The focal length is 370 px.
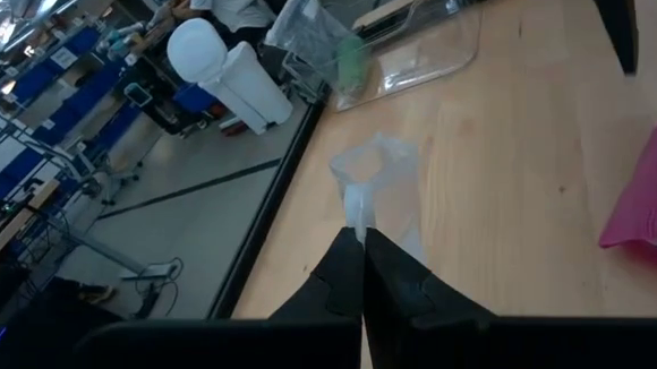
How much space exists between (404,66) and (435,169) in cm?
22.2

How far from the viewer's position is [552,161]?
0.288m

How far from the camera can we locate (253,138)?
2885mm

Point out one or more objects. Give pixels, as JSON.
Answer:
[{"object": "clear bag", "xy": [358, 205]}]

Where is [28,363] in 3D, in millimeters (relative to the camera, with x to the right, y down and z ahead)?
(-1205, 723, 1472)

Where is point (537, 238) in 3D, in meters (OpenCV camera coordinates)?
(0.148, 0.038, 0.258)

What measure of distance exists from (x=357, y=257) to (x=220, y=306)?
0.367 meters

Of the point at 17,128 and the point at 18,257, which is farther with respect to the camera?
the point at 17,128

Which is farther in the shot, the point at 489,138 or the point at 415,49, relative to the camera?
the point at 415,49

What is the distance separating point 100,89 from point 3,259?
3064 millimetres

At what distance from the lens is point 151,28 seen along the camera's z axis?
10.576ft

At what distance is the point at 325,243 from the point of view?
39.2 centimetres

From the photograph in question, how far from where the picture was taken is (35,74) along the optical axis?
4117 mm

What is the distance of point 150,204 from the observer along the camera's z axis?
3.439m

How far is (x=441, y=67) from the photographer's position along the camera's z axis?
1.521ft

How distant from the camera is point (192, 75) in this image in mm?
2386

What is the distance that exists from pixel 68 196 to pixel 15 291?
8.505ft

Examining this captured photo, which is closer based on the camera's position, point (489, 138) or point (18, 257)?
point (489, 138)
